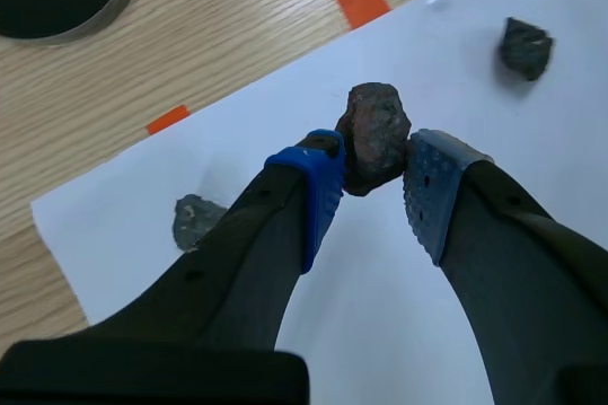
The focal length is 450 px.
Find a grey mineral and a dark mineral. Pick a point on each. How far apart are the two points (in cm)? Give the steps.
Grey mineral: pixel (192, 221), depth ≈ 17.4 cm
Dark mineral: pixel (523, 47), depth ≈ 18.5 cm
Offset in the image plane ≈ 15.3 cm
Depth offset = 18.5 - 17.4 = 1.1 cm
Straight-line distance = √(offset in the image plane² + depth offset²) = √(15.3² + 1.1²) = 15.3 cm
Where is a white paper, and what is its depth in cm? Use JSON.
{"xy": [592, 205], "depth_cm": 20.1}
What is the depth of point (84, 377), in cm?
5.1
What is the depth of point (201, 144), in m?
0.196
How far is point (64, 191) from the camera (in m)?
0.193
